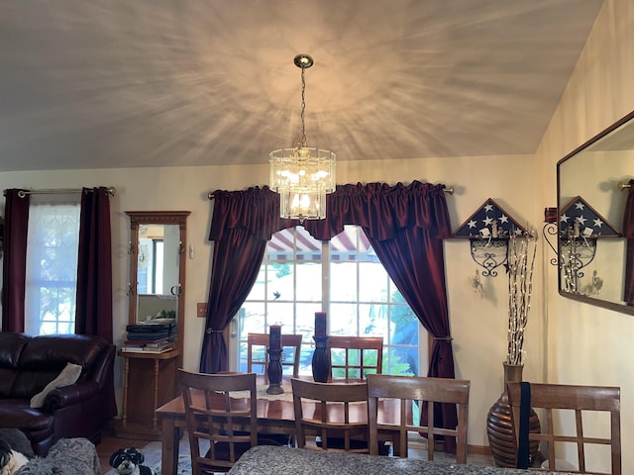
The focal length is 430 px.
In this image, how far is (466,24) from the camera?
229 centimetres

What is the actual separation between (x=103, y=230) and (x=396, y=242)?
8.68 ft

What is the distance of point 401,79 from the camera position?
2.73 meters

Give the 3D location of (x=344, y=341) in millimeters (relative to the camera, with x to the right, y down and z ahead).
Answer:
(200, 767, 3137)

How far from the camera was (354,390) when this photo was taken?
6.03ft

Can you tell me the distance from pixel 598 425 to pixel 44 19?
3816mm

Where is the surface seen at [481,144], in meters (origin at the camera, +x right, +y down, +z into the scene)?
(1.31, -0.74, 3.39)

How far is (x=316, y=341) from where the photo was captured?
2.63m

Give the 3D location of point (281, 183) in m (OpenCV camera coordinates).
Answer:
(-0.20, -0.30, 2.38)

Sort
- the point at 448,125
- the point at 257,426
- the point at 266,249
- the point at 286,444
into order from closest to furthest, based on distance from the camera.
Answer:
the point at 257,426 < the point at 286,444 < the point at 448,125 < the point at 266,249

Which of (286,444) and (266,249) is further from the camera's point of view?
(266,249)

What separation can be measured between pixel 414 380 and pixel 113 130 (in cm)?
306

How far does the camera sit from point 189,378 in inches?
80.8

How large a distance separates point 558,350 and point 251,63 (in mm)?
2876

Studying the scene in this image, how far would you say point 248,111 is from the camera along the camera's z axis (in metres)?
3.16

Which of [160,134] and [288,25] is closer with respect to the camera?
[288,25]

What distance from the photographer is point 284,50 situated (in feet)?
8.29

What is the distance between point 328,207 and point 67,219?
2.53 meters

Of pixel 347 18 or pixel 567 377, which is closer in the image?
pixel 347 18

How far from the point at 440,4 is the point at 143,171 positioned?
2.99 meters

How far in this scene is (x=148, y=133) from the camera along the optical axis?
3.48 metres

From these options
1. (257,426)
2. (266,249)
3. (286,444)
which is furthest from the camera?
(266,249)

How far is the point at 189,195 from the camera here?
3.96 m
